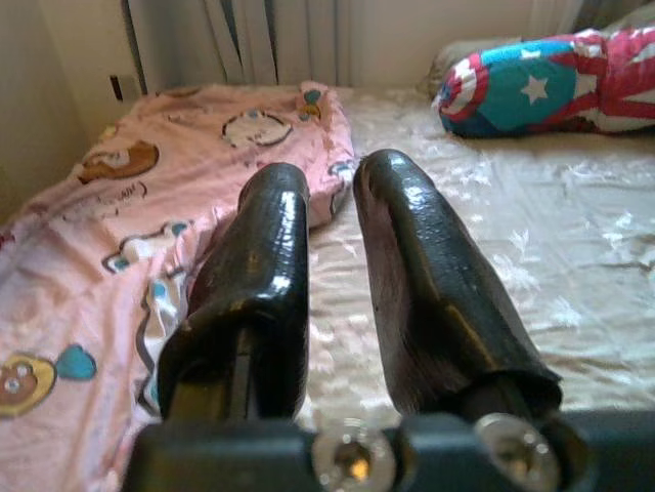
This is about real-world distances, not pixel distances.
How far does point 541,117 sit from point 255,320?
1182 millimetres

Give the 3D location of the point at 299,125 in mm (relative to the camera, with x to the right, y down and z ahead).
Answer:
(-63, -306, 1078)

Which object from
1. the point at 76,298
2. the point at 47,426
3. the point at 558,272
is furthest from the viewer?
the point at 558,272

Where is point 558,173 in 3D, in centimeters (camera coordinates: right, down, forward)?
(54.3, -15.7, 93.3)

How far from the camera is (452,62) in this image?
1179mm

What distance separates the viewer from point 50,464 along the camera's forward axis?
38.7 centimetres

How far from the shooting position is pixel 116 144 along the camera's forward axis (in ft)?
3.183

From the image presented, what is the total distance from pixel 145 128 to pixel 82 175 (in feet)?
0.781

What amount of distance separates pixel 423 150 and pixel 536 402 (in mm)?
1022

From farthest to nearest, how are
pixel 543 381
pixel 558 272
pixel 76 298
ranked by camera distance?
pixel 558 272, pixel 76 298, pixel 543 381

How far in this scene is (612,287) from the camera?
0.649m

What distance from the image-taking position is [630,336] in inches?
22.43

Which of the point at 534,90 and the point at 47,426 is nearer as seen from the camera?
the point at 47,426

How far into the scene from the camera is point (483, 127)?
3.473 feet

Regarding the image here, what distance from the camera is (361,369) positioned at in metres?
0.526

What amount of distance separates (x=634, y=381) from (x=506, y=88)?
2.452 feet

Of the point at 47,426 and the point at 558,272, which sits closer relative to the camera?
the point at 47,426

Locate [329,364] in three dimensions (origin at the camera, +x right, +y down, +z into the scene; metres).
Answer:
(0.008, 0.159, 0.531)

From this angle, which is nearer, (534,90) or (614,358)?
(614,358)

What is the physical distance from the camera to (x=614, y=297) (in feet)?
2.070

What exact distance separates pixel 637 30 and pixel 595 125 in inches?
8.94

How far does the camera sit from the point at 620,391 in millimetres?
500

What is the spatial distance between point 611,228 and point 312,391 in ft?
2.180
